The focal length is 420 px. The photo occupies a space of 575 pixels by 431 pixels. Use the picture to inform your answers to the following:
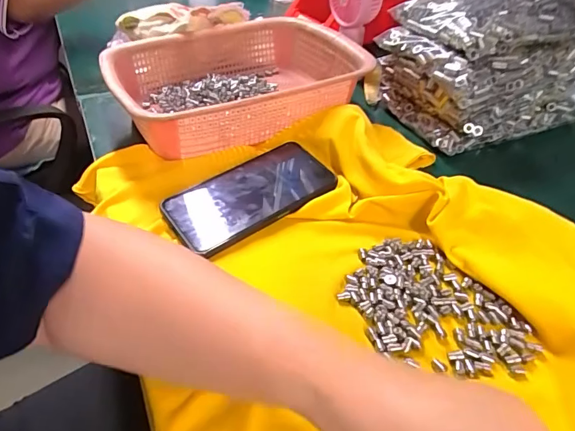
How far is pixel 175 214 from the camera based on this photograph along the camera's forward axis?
378mm

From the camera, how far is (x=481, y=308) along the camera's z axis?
331 mm

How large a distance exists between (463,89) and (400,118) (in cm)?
12.3

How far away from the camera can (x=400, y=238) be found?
380 millimetres

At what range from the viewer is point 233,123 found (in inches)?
17.06

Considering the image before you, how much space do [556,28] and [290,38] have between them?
299 mm

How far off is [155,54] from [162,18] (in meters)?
0.127

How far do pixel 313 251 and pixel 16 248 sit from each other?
0.232 m

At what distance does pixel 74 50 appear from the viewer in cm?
79.6

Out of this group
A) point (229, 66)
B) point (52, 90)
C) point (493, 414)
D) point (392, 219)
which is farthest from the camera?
point (52, 90)

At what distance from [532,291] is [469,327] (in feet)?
0.230

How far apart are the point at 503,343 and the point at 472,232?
0.327ft

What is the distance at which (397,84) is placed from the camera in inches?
20.74

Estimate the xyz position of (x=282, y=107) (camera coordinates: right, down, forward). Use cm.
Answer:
(-0.6, -11.6, 45.3)

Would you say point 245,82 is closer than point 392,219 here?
No

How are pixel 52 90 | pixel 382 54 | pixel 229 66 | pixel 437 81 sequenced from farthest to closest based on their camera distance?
pixel 52 90 > pixel 229 66 > pixel 382 54 > pixel 437 81

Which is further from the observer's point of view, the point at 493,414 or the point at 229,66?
the point at 229,66

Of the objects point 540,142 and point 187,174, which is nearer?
point 187,174

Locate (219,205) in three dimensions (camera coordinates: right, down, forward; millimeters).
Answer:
(-63, -9, 386)

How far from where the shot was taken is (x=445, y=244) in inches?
14.29

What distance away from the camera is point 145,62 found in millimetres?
528

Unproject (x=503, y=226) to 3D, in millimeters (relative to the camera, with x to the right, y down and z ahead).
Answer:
(187, 10, 384)

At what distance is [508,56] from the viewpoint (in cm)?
43.2
